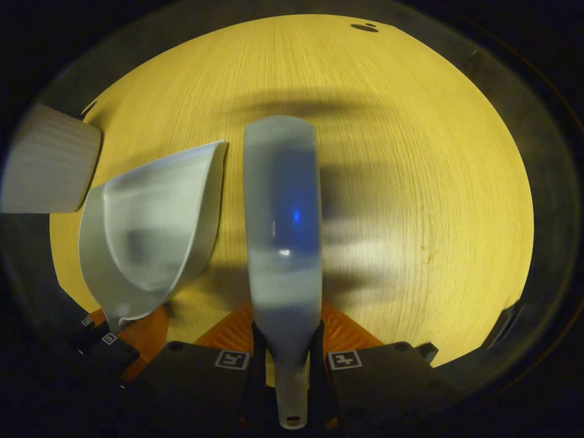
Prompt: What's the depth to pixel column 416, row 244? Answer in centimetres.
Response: 12.3

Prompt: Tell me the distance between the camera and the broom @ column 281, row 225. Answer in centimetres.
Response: 8.4

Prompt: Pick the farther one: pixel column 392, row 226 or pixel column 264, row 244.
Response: pixel column 392, row 226

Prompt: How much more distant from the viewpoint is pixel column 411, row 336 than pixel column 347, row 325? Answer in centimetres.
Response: 2.7

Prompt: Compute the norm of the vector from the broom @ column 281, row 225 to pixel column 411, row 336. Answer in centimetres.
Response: 16.8

